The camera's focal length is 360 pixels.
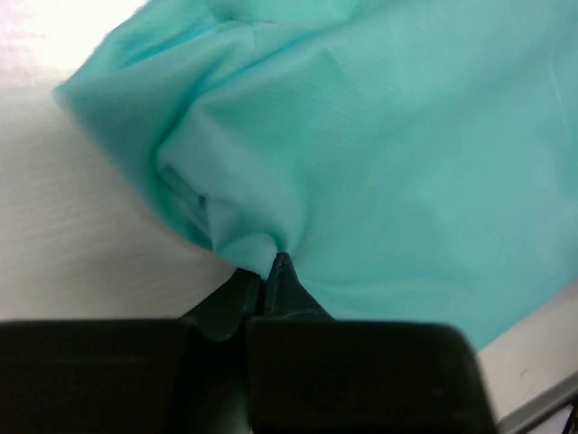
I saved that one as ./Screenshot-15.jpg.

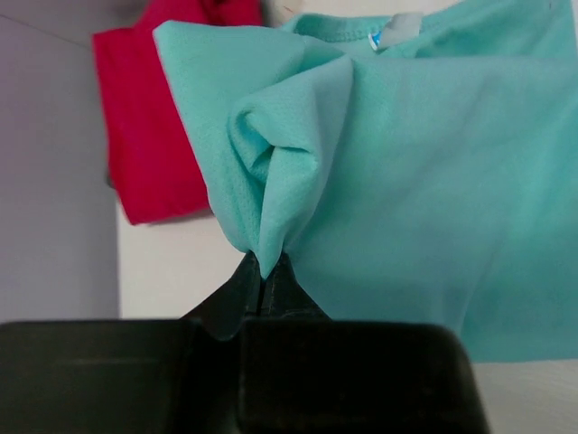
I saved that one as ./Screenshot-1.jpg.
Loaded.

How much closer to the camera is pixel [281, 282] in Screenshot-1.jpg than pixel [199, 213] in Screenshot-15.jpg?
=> 1 inch.
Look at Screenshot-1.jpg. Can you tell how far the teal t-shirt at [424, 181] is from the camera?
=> 7 inches.
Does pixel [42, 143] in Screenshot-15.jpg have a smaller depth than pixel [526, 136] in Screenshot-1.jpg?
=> Yep.
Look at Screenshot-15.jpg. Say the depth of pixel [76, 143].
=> 5 inches.
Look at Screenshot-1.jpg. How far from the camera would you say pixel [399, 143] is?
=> 7 inches.
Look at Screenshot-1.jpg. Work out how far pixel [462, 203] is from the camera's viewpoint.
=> 7 inches.
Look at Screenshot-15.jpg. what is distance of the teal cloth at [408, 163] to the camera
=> 6 inches.
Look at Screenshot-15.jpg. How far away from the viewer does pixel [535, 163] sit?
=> 8 inches.
